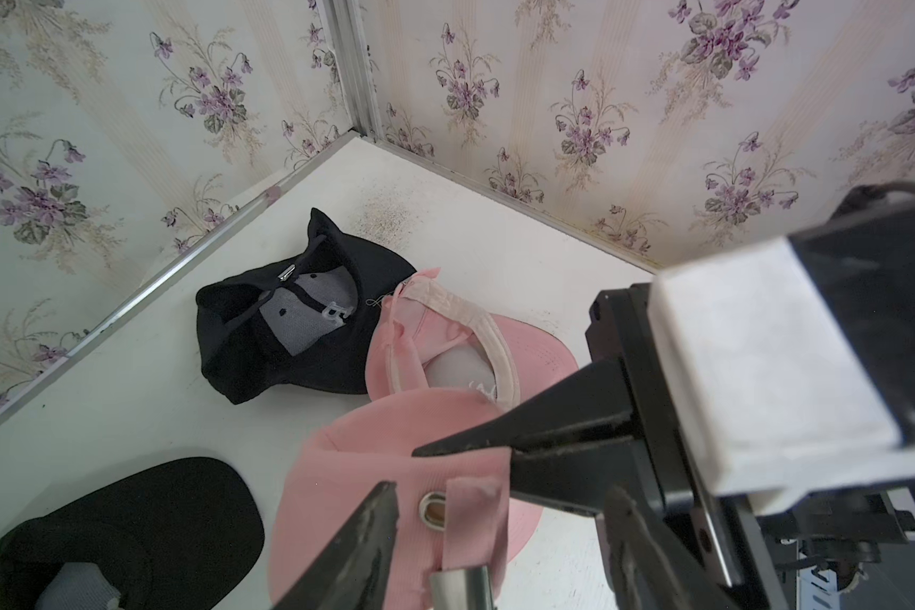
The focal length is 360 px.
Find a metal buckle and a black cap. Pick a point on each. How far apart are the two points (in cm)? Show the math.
Metal buckle: pixel (462, 590), depth ≈ 10.5 cm
Black cap: pixel (249, 338), depth ≈ 41.8 cm
Difference across the image ≈ 28.7 cm
Depth difference = 41.8 − 10.5 = 31.3 cm
Straight-line distance = √(difference across the image² + depth difference²) = √(28.7² + 31.3²) = 42.5 cm
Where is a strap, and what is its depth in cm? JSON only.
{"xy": [478, 520], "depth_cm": 11.1}
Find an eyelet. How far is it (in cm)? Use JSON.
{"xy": [434, 507], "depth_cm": 11.4}
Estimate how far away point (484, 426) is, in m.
0.13
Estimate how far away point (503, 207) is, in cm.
60.9
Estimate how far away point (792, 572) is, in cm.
36.3
